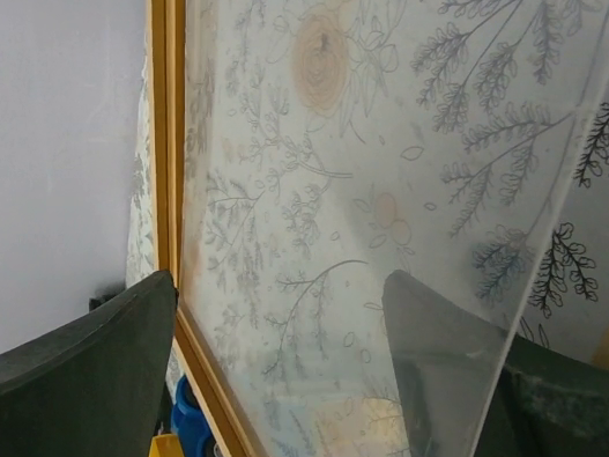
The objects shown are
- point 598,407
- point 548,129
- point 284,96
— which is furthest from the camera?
point 284,96

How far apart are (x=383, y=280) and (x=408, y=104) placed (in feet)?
0.205

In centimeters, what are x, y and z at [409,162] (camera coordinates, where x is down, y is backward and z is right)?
(-2.1, -15.9, 3.3)

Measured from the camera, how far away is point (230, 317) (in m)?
0.330

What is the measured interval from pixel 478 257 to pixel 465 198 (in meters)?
0.017

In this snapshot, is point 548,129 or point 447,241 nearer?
point 548,129

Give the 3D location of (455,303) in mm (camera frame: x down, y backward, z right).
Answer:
(22, -152, 45)

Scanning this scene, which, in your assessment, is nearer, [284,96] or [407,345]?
[407,345]

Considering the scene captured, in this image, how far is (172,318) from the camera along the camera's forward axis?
0.469 feet

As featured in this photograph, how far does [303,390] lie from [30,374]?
196mm

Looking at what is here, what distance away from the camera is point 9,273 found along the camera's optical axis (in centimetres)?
57.8

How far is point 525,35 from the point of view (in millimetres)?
117

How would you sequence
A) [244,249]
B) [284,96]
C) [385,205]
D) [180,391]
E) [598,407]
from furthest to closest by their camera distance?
[180,391] > [244,249] > [284,96] > [385,205] > [598,407]

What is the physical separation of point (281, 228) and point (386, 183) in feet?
0.280

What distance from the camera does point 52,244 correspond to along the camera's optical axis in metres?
0.572

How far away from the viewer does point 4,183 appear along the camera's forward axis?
471 millimetres

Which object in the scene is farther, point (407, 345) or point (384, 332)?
point (384, 332)

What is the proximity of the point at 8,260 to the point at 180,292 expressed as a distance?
0.890ft

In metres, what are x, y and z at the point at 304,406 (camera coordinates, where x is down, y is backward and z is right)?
(0.090, -0.255, 0.000)

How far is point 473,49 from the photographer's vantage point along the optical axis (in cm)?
13.1

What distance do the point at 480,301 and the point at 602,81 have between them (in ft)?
0.213

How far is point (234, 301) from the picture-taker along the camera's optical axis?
31.8 cm

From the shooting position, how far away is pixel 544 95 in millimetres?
116
